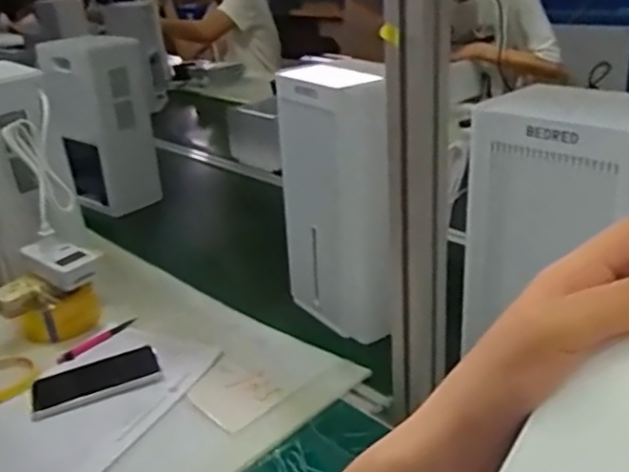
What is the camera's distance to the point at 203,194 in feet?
5.43

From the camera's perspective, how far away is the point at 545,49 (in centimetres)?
192.6

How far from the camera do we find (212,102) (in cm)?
265.6

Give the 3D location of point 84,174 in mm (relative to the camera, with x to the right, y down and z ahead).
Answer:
(-549, -146, 1541)

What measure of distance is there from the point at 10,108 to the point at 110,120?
0.44 metres

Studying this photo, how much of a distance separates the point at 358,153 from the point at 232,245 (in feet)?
2.71

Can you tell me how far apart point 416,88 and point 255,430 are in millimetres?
413

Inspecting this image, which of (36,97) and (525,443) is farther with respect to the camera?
(36,97)

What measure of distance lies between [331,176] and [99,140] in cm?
72.6

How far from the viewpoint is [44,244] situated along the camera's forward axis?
965 millimetres

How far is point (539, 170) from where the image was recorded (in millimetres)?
620

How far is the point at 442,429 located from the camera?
0.24 meters

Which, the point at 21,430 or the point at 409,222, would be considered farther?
the point at 21,430

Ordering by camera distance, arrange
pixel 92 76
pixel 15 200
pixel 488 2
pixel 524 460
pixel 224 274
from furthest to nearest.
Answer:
pixel 488 2 > pixel 224 274 > pixel 92 76 > pixel 15 200 > pixel 524 460

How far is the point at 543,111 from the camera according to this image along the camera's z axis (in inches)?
24.32

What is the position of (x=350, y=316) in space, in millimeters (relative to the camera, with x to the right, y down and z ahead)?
(53, 118, 957)

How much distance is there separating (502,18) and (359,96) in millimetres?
1332

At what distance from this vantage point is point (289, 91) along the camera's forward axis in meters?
0.85

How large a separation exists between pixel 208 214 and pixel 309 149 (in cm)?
80.7

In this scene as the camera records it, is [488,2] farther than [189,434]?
Yes

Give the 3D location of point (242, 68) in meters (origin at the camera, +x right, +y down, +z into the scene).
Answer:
(-0.290, -0.670, 2.605)

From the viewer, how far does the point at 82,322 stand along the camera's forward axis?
0.99 m

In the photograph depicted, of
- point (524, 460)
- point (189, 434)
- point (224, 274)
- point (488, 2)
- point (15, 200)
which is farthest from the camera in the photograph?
point (488, 2)
